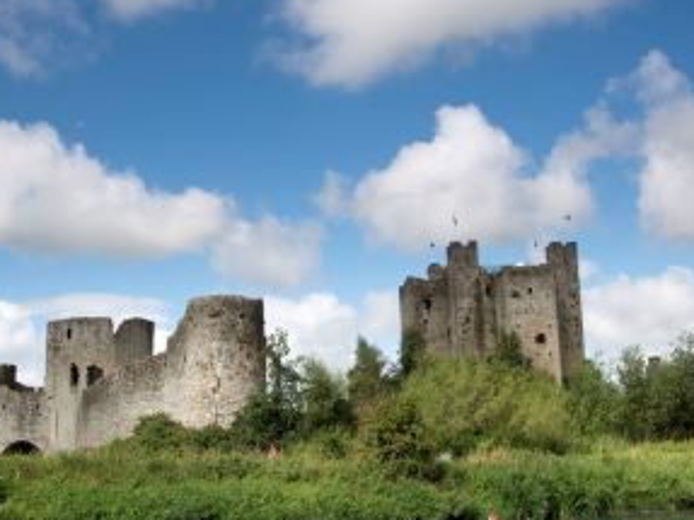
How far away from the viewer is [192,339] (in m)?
38.3

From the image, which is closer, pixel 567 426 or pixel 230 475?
pixel 230 475

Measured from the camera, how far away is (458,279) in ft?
191

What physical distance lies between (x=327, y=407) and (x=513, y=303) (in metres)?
21.9

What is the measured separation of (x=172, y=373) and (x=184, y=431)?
2.57 m

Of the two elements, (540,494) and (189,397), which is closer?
(540,494)

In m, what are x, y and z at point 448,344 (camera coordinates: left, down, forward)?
(-4.91, 4.11, 58.29)

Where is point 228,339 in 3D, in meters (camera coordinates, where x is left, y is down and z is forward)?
(3.77, 2.54, 37.98)

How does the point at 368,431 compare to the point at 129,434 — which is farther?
the point at 129,434

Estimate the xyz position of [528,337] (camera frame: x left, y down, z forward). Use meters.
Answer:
(-8.51, 3.64, 56.53)

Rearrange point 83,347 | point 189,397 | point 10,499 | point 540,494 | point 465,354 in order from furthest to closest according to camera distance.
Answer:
1. point 465,354
2. point 83,347
3. point 189,397
4. point 540,494
5. point 10,499

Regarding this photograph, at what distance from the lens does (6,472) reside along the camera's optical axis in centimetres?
2557

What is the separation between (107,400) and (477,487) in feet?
58.4

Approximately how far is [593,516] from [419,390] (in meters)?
12.0

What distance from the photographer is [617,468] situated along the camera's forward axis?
31777 mm

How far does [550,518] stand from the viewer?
1097 inches

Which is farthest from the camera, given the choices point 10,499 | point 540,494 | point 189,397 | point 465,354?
point 465,354

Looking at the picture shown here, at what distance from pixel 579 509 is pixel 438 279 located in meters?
31.5

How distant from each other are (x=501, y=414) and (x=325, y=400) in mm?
5673

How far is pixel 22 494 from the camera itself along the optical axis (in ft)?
78.9

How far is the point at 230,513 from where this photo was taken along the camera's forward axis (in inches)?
954

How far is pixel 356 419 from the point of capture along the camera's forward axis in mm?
36769

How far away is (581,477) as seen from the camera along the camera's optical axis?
97.5 ft
